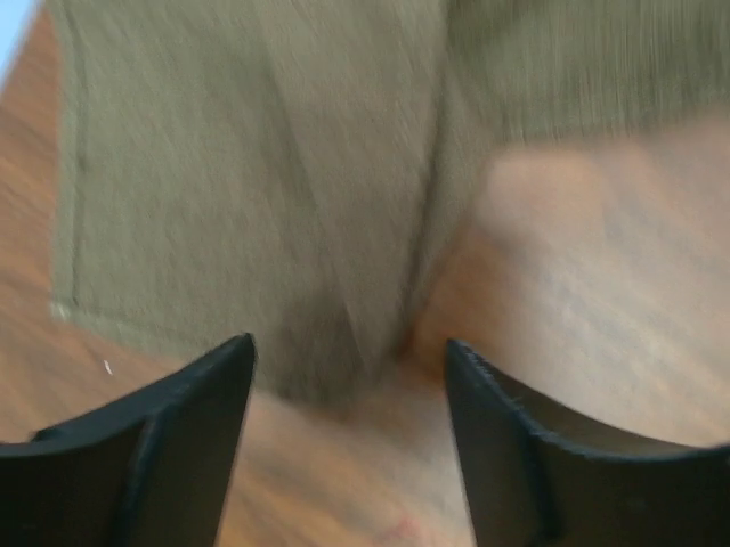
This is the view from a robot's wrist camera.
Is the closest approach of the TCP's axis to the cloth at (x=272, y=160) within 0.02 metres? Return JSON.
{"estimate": false}
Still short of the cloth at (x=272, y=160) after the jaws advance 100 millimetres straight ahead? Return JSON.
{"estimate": false}
